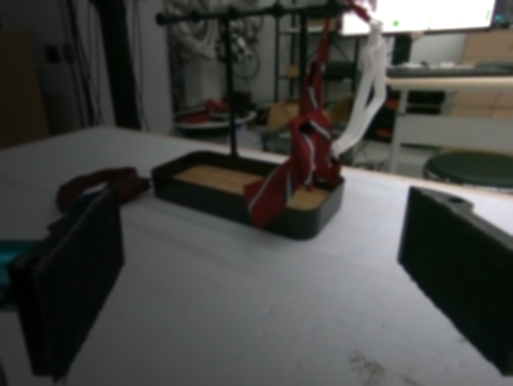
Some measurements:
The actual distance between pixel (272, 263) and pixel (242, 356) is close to 3.7 inches.
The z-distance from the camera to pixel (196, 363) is 7.6 inches.
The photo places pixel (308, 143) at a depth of 10.1 inches.
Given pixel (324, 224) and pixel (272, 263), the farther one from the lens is pixel (324, 224).
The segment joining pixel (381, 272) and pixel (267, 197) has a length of 4.2 inches.
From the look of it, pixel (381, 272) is 10.7 inches from the camera.
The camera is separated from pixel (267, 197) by 11.7 inches.
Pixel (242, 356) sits 7.8 inches from the camera.
